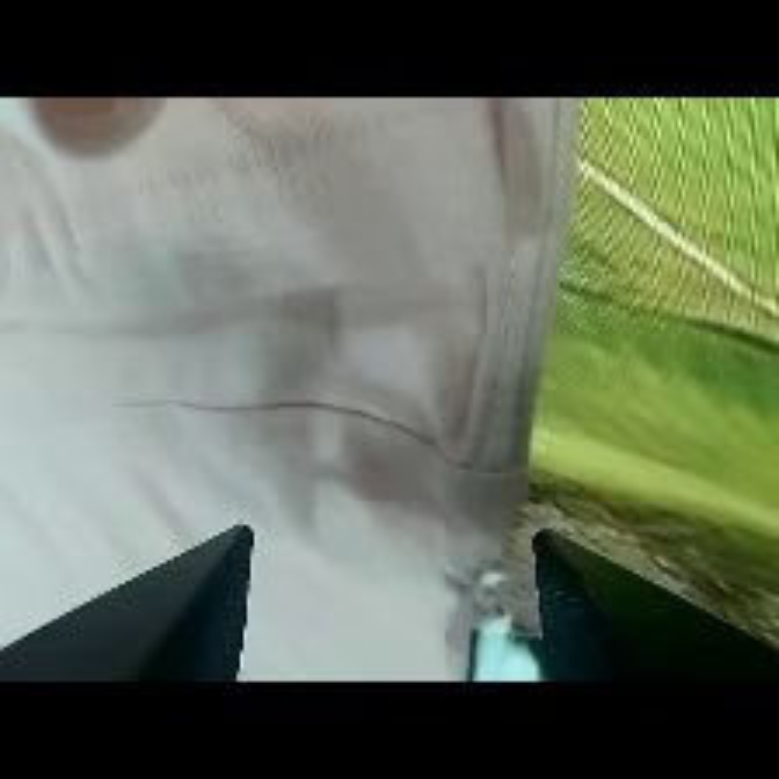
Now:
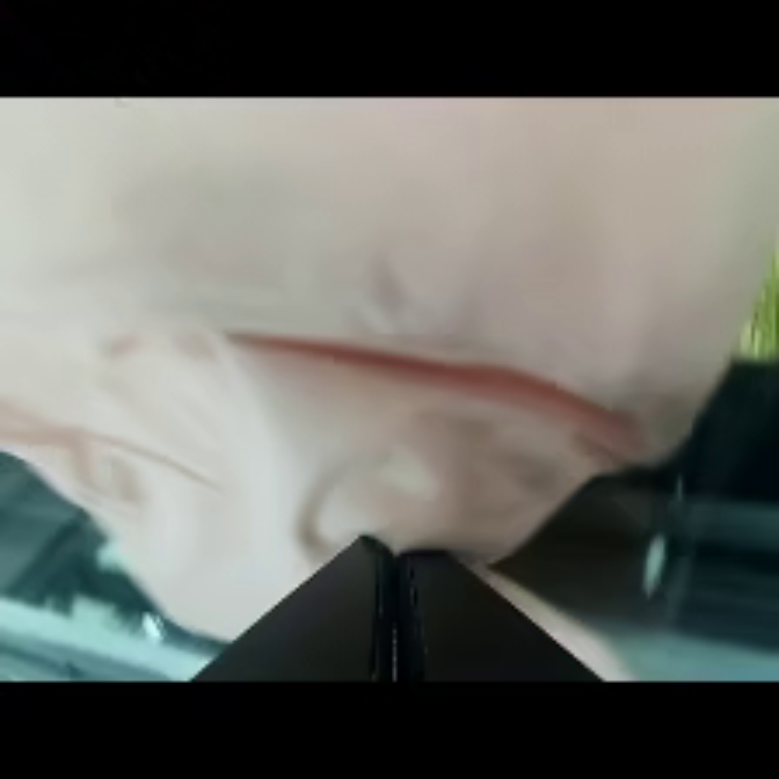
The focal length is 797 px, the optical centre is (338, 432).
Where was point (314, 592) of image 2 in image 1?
on the gripper
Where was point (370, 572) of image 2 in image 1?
on the gripper
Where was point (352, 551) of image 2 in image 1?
on the gripper
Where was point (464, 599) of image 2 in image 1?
on the gripper
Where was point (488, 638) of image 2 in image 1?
on the gripper
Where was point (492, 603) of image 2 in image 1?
on the gripper
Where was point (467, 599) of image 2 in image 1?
on the gripper
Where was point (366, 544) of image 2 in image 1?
on the gripper
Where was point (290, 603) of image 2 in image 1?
on the gripper
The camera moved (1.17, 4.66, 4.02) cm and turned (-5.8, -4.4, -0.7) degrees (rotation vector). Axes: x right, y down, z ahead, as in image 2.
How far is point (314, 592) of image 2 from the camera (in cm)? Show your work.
Match in image 1: it moves with the camera, so can't triangulate
Depth ≈ 12.7 cm
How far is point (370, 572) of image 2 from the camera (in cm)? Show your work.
Match in image 1: it moves with the camera, so can't triangulate
Depth ≈ 13.8 cm
